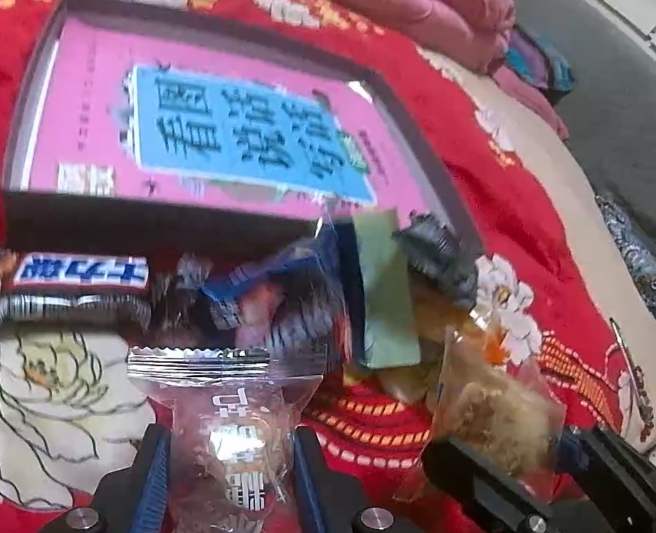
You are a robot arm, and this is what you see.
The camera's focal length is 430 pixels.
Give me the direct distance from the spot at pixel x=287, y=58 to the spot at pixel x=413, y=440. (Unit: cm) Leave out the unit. 33
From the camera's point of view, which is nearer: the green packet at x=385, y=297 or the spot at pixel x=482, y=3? green packet at x=385, y=297
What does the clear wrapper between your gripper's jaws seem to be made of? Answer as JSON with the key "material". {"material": "plastic"}
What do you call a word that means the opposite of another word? An antonym
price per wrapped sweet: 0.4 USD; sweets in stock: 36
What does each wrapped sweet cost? Each wrapped sweet costs 0.4 USD.
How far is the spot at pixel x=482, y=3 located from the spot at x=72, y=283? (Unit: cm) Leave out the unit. 114
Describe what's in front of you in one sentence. Several wrapped snacks lie on a red floral cloth beside a dark-rimmed box with a pink and blue inside, with black gripper jaws around a clear packet at the bottom.
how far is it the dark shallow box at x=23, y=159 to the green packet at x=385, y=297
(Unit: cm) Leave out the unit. 19
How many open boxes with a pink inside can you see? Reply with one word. One
